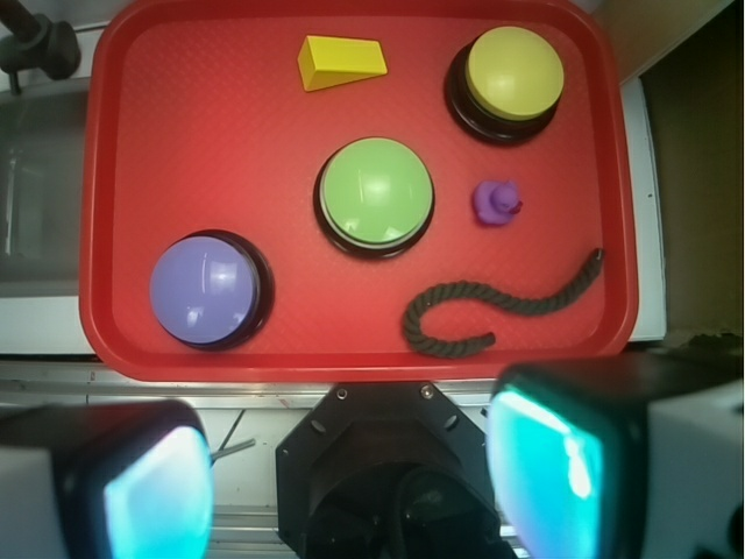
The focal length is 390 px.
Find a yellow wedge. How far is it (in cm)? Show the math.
Location: (339, 62)
Opposite edges: (299, 66), (379, 47)
Size in the image = √((379 - 299)² + (66 - 47)²) = 82 px
Real size ≈ 6.4 cm
Depth = focal length · real size / size in the image = 390 · 6.4 / 82 = 30.4 cm
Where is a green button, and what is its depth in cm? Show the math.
Location: (374, 192)
Opposite edges: (374, 138), (374, 256)
Size in the image = 256 - 138 = 118 px
Real size ≈ 7.9 cm
Depth = focal length · real size / size in the image = 390 · 7.9 / 118 = 26.1 cm
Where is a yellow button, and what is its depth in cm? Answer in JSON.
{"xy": [513, 73], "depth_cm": 26.3}
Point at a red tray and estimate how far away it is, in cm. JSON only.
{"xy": [116, 175], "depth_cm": 28.2}
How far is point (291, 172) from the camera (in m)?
0.286
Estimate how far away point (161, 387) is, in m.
0.280
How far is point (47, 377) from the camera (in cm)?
28.3
